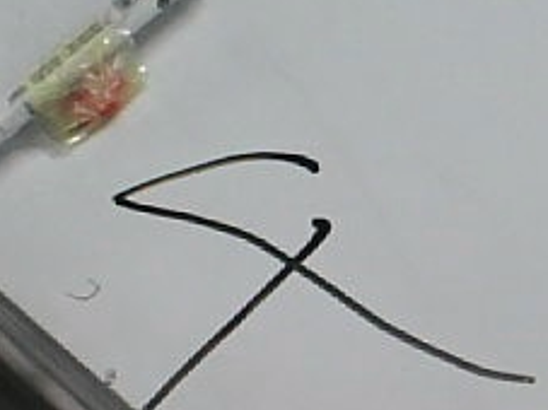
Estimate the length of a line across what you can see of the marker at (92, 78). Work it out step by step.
True size ≈ 3.3 cm
Edge pixels: (63, 45), (119, 108)
Apparent size = √((119 − 63)² + (108 − 45)²) = 84 px
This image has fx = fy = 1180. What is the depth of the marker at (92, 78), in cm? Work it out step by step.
Depth = focal length × true size ÷ apparent size = 1180 × 3.3 ÷ 84 = 46.4 cm
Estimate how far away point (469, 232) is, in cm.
39.5
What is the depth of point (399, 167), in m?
0.415
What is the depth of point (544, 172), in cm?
39.6
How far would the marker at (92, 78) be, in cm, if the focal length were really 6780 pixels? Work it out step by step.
Depth = focal length × true size ÷ apparent size = 6780 × 3.3 ÷ 84 = 266.4 cm
